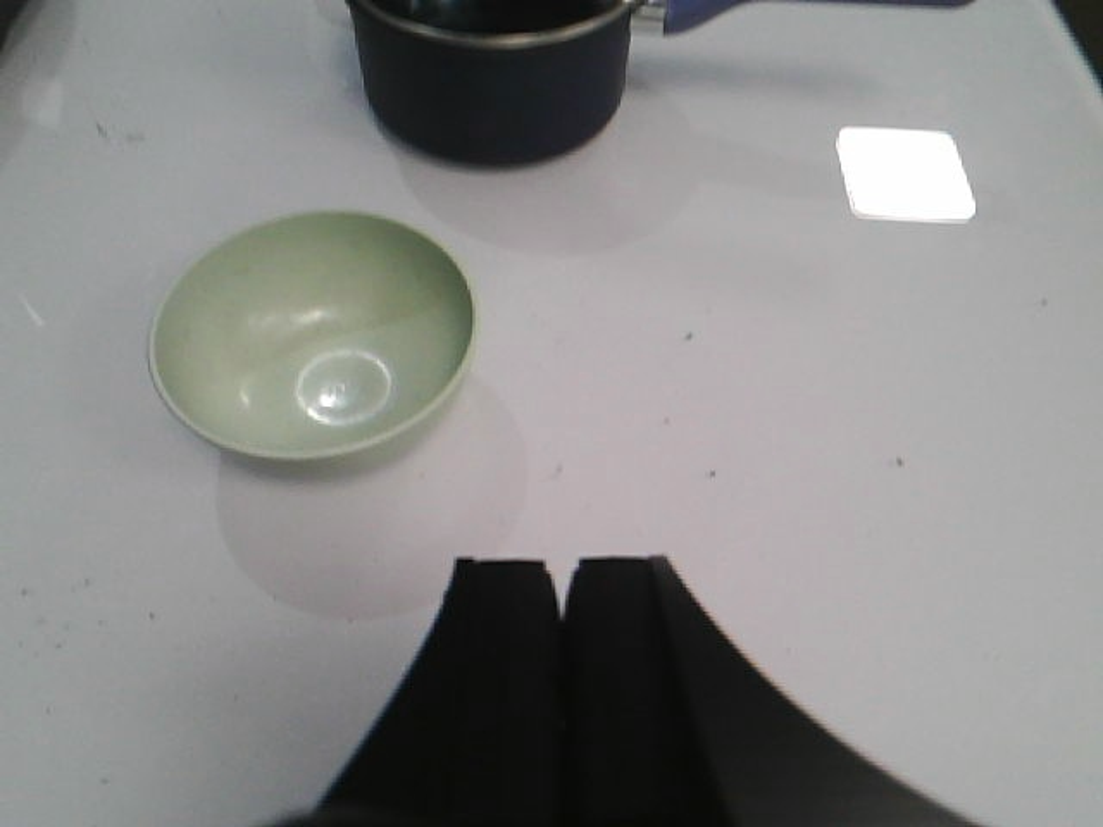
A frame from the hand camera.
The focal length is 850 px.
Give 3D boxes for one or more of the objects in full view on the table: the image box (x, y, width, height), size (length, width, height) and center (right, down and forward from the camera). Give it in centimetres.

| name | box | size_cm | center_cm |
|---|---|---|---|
| green bowl | [150, 212, 326, 248] | [13.1, 11.3, 4.6] | [-10.4, -3.4, 39.4] |

